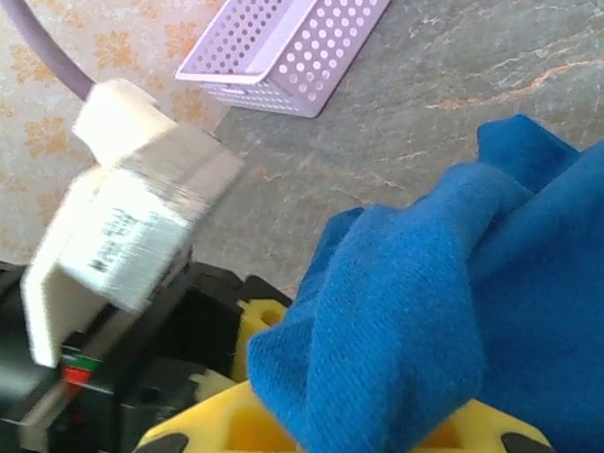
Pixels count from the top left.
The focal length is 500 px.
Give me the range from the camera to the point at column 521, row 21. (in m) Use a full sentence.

Seen from the camera, the point at column 521, row 21 lies at a depth of 0.394 m.

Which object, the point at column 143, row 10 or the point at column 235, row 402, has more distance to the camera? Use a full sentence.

Comparing the point at column 235, row 402 and the point at column 143, row 10, the more distant object is the point at column 143, row 10.

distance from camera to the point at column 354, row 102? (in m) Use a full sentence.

The distance between the lens and the point at column 354, row 102 is 0.504 m.

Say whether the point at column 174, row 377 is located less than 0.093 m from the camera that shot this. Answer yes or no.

No

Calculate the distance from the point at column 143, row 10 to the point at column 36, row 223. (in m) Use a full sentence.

A string stretched from the point at column 143, row 10 to the point at column 36, row 223 would measure 0.315 m.

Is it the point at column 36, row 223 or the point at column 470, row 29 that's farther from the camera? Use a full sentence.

As for the point at column 36, row 223 and the point at column 470, row 29, the farther away is the point at column 36, row 223.

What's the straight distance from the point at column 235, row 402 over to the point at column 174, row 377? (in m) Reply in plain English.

Straight-line distance, the point at column 235, row 402 to the point at column 174, row 377: 0.088 m.

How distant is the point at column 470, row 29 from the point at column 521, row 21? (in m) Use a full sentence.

The point at column 521, row 21 and the point at column 470, row 29 are 0.050 m apart.

